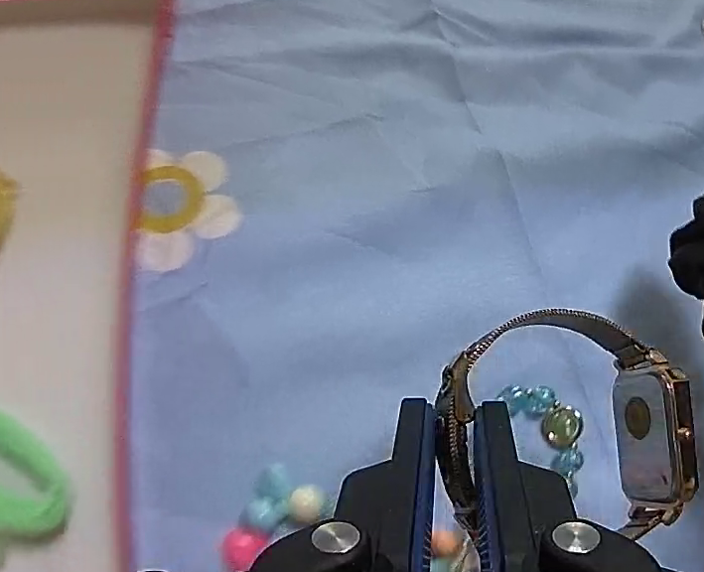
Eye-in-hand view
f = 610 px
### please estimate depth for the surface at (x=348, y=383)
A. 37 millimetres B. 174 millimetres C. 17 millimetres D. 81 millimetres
B. 174 millimetres

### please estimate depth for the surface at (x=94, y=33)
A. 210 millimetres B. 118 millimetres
A. 210 millimetres

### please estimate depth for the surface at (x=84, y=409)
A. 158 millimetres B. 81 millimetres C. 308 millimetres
A. 158 millimetres

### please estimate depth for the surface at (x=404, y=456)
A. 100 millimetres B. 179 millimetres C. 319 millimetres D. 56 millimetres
A. 100 millimetres

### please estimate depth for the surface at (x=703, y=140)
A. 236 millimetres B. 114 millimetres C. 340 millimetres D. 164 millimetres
A. 236 millimetres

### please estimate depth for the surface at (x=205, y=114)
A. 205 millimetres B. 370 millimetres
A. 205 millimetres

